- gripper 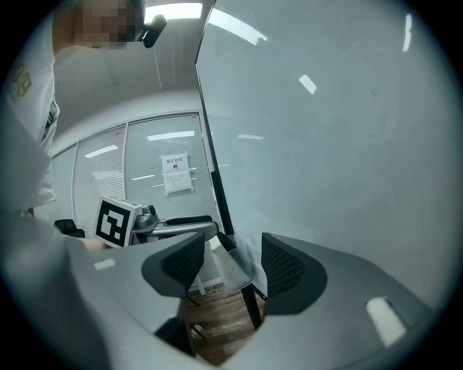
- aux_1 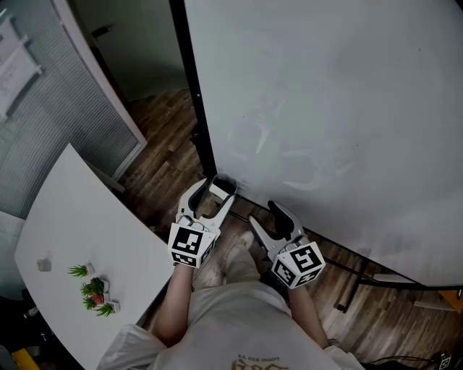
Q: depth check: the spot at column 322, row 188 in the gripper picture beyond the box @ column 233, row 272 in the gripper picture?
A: no
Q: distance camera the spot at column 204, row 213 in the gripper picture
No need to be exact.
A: 122 centimetres
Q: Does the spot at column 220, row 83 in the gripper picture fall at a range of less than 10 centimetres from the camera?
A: no
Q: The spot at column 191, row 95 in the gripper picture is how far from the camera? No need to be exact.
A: 141 centimetres
